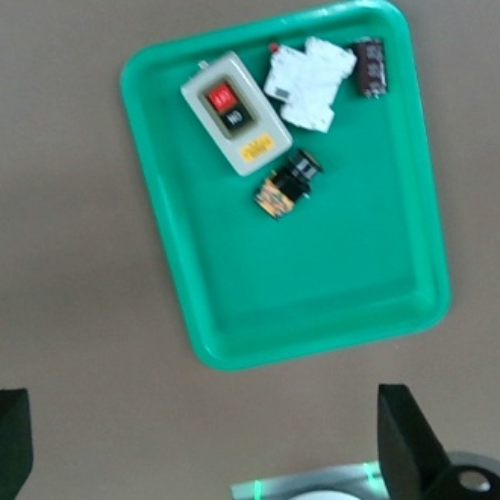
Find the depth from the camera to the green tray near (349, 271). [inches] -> 23.7 in
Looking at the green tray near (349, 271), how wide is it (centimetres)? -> 26.5 cm
